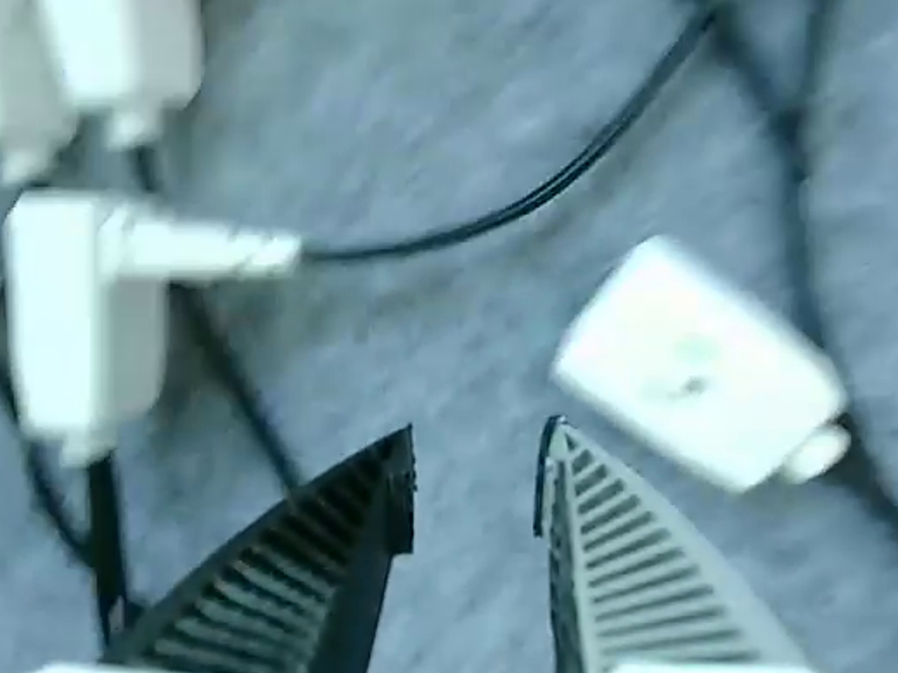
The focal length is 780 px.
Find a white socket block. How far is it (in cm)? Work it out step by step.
Location: (701, 365)
Edges: (594, 296), (830, 465)
Apparent span = √((830 − 594)² + (465 − 296)²) = 290 px
True span ≈ 6.0 cm
Depth = focal length × true span / apparent span = 780 × 6.0 / 290 = 16.1 cm
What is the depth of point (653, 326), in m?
0.16
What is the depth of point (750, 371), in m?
0.15
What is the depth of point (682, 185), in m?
0.17
